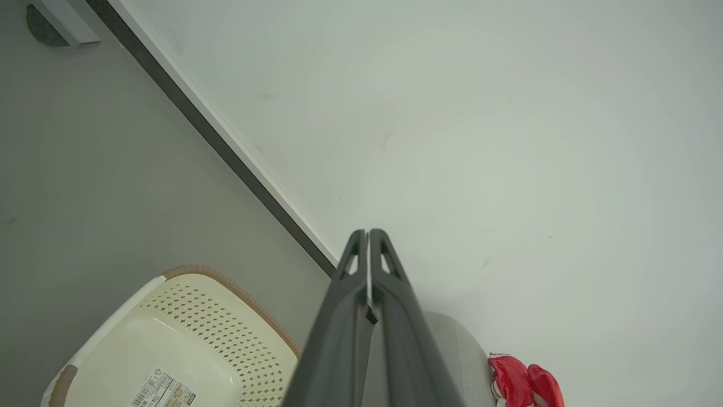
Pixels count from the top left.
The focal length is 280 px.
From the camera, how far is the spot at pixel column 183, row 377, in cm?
43.1
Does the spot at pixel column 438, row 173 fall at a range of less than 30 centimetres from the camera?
No
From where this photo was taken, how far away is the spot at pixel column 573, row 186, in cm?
58.5
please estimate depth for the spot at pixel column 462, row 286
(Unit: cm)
80.0
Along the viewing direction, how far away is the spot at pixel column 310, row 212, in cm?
72.9
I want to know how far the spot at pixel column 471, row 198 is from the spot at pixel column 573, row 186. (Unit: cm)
21.1
